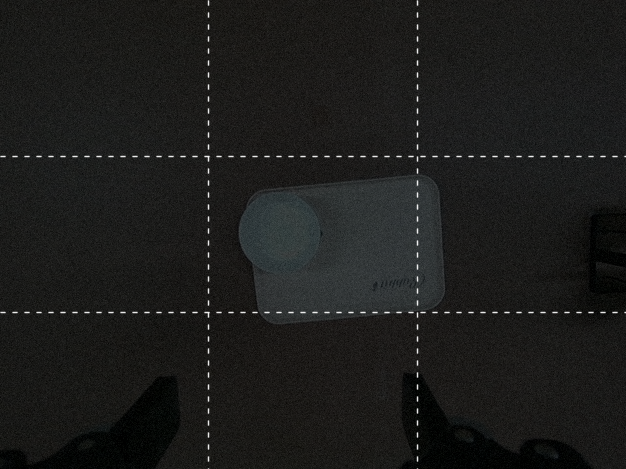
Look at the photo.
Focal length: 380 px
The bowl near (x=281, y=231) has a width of 12.2 cm.
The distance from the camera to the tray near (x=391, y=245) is 61.2 cm.
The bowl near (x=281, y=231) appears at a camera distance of 59.3 cm.
